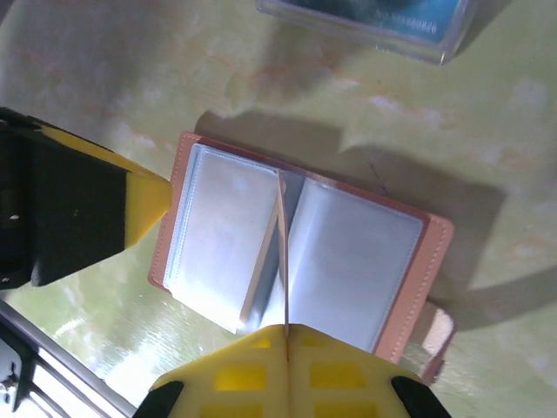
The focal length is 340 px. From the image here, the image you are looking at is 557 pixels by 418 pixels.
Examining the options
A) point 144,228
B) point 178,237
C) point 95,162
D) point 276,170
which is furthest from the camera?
point 178,237

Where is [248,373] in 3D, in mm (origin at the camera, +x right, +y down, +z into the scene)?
(-7, 35, 71)

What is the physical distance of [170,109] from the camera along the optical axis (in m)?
0.215

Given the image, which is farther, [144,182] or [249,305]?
[249,305]

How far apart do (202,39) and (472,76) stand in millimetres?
148

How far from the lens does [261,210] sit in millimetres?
182

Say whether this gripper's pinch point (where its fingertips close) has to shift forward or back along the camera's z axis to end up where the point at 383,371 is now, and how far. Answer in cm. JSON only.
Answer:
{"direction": "back", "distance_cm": 2.8}

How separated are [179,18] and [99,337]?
239 millimetres

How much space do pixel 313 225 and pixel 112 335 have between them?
190mm

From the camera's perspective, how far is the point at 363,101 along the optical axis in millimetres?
168

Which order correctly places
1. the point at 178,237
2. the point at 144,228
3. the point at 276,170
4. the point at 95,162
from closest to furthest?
1. the point at 95,162
2. the point at 144,228
3. the point at 276,170
4. the point at 178,237

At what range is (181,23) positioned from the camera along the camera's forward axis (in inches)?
8.10

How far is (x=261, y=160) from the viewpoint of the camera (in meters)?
0.189

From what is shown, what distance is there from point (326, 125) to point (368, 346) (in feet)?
0.373

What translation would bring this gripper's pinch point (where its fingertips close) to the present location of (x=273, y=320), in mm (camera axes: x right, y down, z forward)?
(-6, 25, 94)

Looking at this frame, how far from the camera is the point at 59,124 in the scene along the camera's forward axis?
10.10 inches

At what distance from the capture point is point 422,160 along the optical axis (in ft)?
0.526

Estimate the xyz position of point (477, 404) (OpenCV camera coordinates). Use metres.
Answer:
(0.094, 0.094, 0.161)

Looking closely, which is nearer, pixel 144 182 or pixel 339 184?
pixel 144 182

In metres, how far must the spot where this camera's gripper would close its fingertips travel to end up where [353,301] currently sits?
0.083

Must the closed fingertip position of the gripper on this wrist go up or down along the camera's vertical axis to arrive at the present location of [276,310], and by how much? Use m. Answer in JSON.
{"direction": "down", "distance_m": 0.019}

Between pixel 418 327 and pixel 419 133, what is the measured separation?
0.312 feet

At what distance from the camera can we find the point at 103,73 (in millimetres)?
234

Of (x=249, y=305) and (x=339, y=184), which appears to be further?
(x=249, y=305)

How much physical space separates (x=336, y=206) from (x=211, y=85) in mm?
105

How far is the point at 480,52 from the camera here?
14.7 cm

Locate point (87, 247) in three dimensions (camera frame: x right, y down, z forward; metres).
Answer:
(-0.080, 0.016, 0.139)
